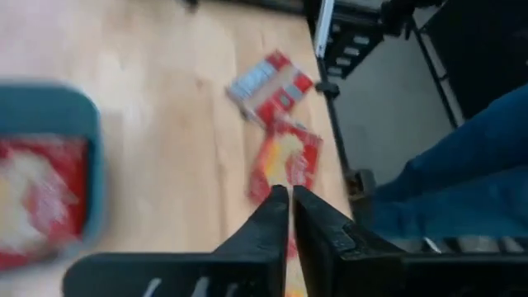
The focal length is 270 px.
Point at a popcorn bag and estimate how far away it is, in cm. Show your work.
Location: (266, 91)
Edge pixels: (250, 69), (291, 110)
Size in the image = sqrt((291 - 250)^2 + (110 - 69)^2) = 58 px
Actual size: about 10.9 cm
Distance = focal length * actual size / size in the image = 270 * 10.9 / 58 = 50.7 cm
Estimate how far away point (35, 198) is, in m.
0.29
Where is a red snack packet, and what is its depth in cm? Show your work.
Location: (43, 163)
Edge pixels: (43, 136), (43, 256)
Size in the image = 256 - 136 = 120 px
Actual size: about 14.2 cm
Distance = focal length * actual size / size in the image = 270 * 14.2 / 120 = 31.9 cm
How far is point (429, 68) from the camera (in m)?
2.17
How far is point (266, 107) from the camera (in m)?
0.49
